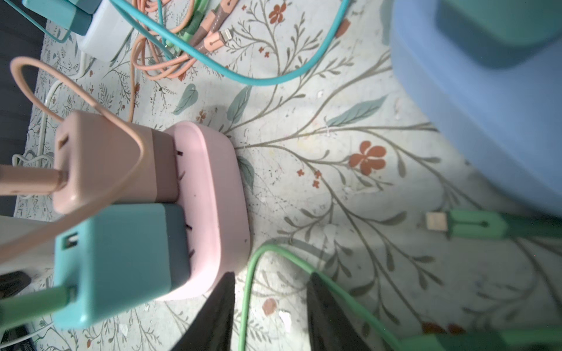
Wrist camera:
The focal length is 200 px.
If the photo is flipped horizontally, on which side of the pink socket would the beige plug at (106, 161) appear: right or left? Right
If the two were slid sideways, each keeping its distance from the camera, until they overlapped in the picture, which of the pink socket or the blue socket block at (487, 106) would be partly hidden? The pink socket
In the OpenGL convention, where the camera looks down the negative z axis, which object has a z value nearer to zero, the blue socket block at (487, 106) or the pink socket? The blue socket block
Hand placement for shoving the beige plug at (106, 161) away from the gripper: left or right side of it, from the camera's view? Right
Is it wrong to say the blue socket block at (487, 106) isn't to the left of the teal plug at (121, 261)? No
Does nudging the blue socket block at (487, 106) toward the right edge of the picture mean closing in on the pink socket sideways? No
